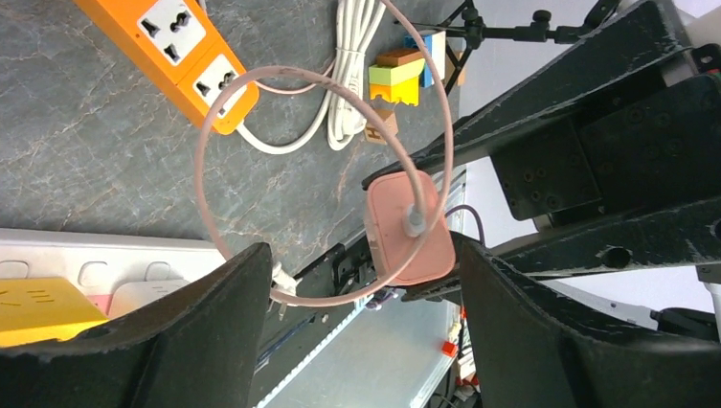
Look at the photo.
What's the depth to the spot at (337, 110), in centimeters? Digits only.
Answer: 41.1
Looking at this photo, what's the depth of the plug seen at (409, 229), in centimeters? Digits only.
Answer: 15.2
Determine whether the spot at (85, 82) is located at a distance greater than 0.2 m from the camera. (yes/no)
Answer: Yes
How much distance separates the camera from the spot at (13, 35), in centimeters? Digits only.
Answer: 22.3
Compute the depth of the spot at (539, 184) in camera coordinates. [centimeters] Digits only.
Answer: 19.4
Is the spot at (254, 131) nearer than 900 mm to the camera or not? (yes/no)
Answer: Yes
